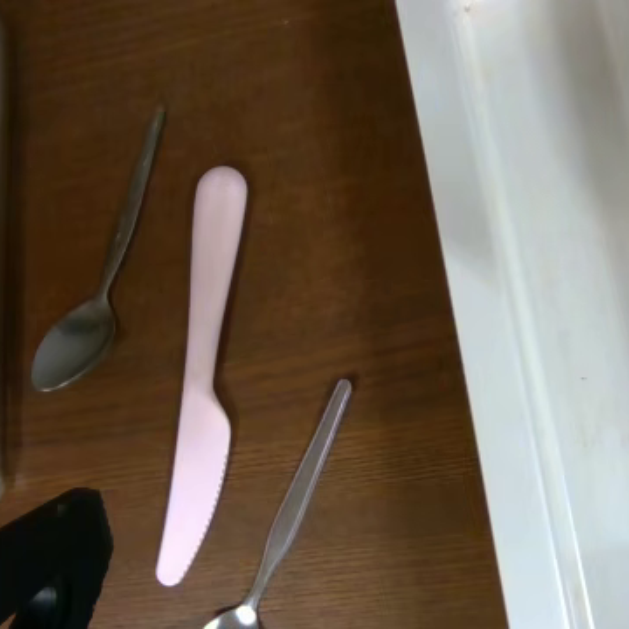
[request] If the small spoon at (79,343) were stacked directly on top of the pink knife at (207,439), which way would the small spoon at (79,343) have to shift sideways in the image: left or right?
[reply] right
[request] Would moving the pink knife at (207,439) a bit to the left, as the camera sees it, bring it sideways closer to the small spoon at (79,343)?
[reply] yes
